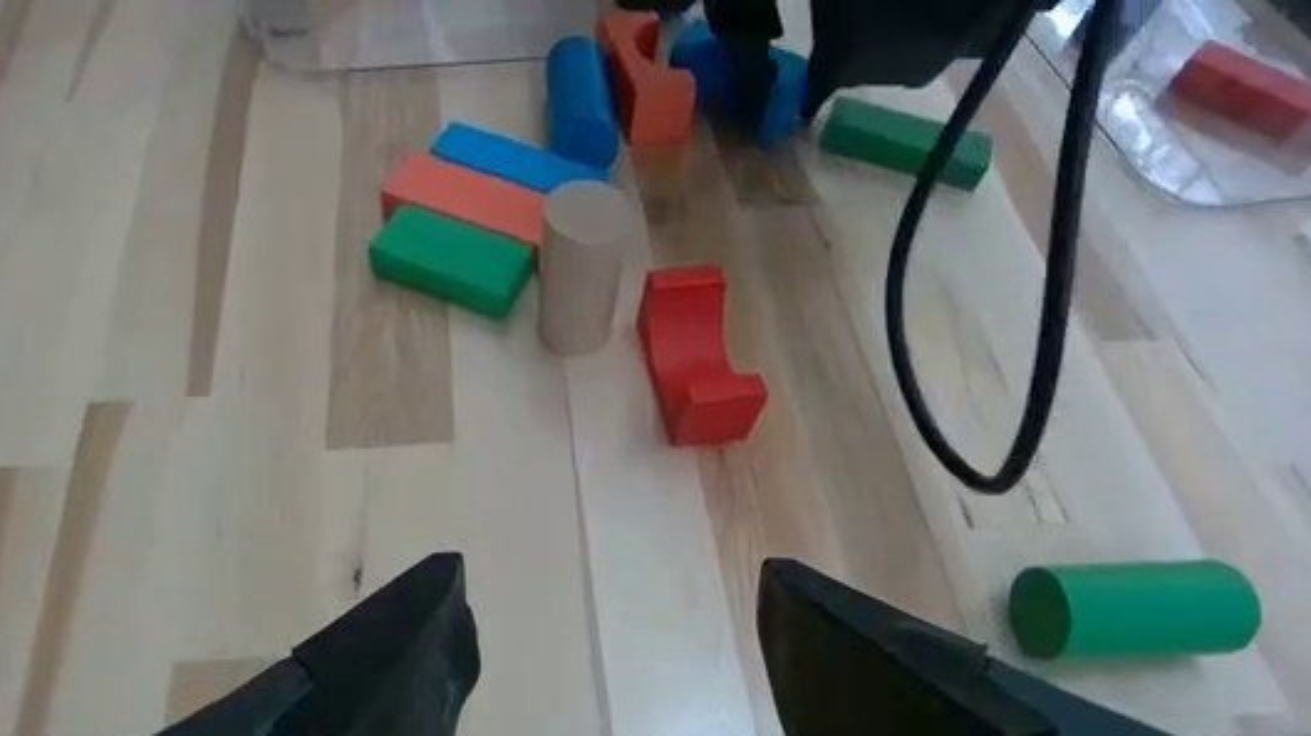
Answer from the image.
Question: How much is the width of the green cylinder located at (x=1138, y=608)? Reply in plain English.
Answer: To fit around the green cylinder located at (x=1138, y=608), the fingers should spread 3 cm.

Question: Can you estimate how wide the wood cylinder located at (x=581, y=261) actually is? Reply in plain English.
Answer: A gripper closing on the wood cylinder located at (x=581, y=261) needs an opening of about 3 cm.

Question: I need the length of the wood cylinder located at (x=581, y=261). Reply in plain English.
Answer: In the real world, the longest dimension of the wood cylinder located at (x=581, y=261) is about 7 cm.

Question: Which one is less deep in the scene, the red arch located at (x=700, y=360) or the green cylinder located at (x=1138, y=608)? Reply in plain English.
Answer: When the red arch located at (x=700, y=360) and the green cylinder located at (x=1138, y=608) are compared by distance to the camera, the closer is the green cylinder.

